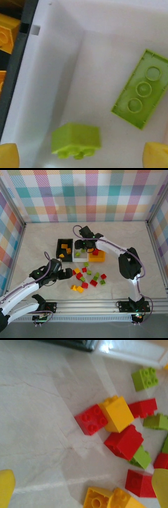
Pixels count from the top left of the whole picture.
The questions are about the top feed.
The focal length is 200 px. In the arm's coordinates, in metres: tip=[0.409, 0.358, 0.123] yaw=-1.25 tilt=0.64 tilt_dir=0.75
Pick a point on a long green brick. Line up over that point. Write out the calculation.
Long green brick: pixel (145, 88)
Spot straight below the gripper: (111, 126)
Error right in the picture ≈ 0.033 m
Error up in the picture ≈ 0.035 m
Picture right, in the arm's axes = (cos(yaw), sin(yaw)) = (cos(-1.25), sin(-1.25)) = (0.315, -0.949)
Picture up, in the arm's axes = (-sin(yaw), cos(yaw)) = (0.949, 0.315)
Move = error right × picture right + error up × picture up = 0.033 × (0.315, -0.949) + 0.035 × (0.949, 0.315) = (0.044, -0.020) m
Target = tip + move = (0.409, 0.358) + (0.044, -0.020) = (0.453, 0.338) m
Length of the move = √(0.044² + (-0.020)²) = 0.048 m
Lined up already (within 0.02 m)? 0.048 ≥ 0.02, so no
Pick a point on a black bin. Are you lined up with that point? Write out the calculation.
Black bin: pixel (11, 93)
Spot straight below the gripper: (111, 126)
Error right in the picture ≈ -0.057 m
Error up in the picture ≈ 0.031 m
Picture right, in the arm's axes = (cos(yaw), sin(yaw)) = (cos(-1.25), sin(-1.25)) = (0.315, -0.949)
Picture up, in the arm's axes = (-sin(yaw), cos(yaw)) = (0.949, 0.315)
Move = error right × picture right + error up × picture up = -0.057 × (0.315, -0.949) + 0.031 × (0.949, 0.315) = (0.011, 0.064) m
Target = tip + move = (0.409, 0.358) + (0.011, 0.064) = (0.420, 0.422) m
Length of the move = √(0.011² + 0.064²) = 0.065 m
Lined up (within 0.02 m)? 0.065 ≥ 0.02, so no
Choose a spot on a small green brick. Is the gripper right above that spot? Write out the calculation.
Small green brick: pixel (75, 139)
Spot straight below the gripper: (111, 126)
Error right in the picture ≈ -0.027 m
Error up in the picture ≈ -0.007 m
Picture right, in the arm's axes = (cos(yaw), sin(yaw)) = (cos(-1.25), sin(-1.25)) = (0.315, -0.949)
Picture up, in the arm's axes = (-sin(yaw), cos(yaw)) = (0.949, 0.315)
Move = error right × picture right + error up × picture up = -0.027 × (0.315, -0.949) + (-0.007) × (0.949, 0.315) = (-0.015, 0.023) m
Target = tip + move = (0.409, 0.358) + (-0.015, 0.023) = (0.394, 0.381) m
Length of the move = √((-0.015)² + 0.023²) = 0.027 m
Lined up (within 0.02 m)? 0.027 ≥ 0.02, so no
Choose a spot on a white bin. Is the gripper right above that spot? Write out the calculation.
White bin: pixel (54, 23)
Spot straight below the gripper: (111, 126)
Error right in the picture ≈ -0.029 m
Error up in the picture ≈ 0.081 m
Picture right, in the arm's axes = (cos(yaw), sin(yaw)) = (cos(-1.25), sin(-1.25)) = (0.315, -0.949)
Picture up, in the arm's axes = (-sin(yaw), cos(yaw)) = (0.949, 0.315)
Move = error right × picture right + error up × picture up = -0.029 × (0.315, -0.949) + 0.081 × (0.949, 0.315) = (0.068, 0.053) m
Target = tip + move = (0.409, 0.358) + (0.068, 0.053) = (0.477, 0.411) m
Length of the move = √(0.068² + 0.053²) = 0.086 m
Lined up (within 0.02 m)? 0.086 ≥ 0.02, so no
